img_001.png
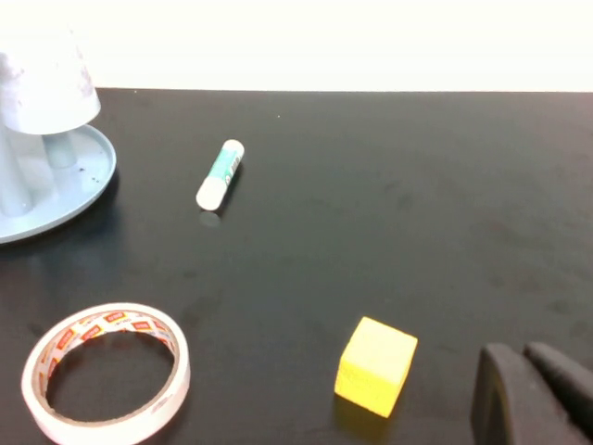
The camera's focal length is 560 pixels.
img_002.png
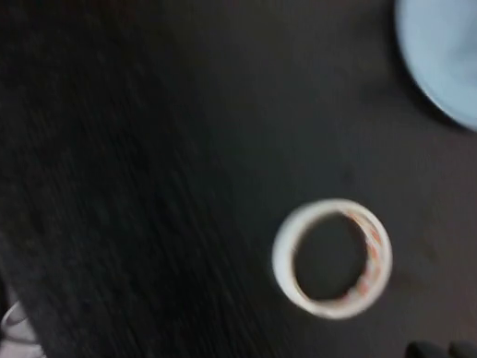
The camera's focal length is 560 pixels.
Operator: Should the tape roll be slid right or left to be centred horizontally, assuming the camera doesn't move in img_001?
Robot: right
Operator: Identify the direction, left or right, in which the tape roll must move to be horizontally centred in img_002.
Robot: left
